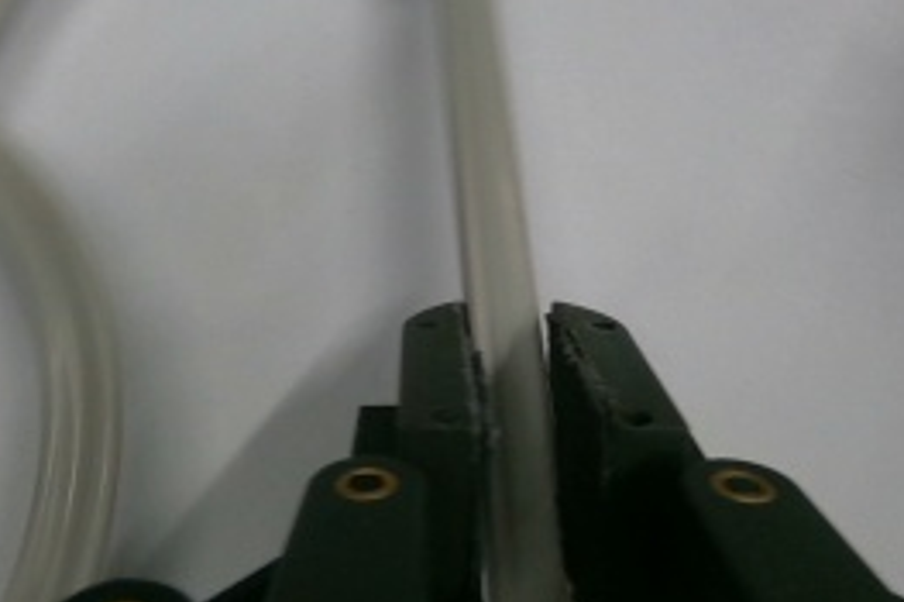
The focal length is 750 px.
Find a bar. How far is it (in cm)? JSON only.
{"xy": [496, 252], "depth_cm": 11.6}
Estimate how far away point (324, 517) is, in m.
0.066
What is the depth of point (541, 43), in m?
0.163
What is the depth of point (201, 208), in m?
0.133
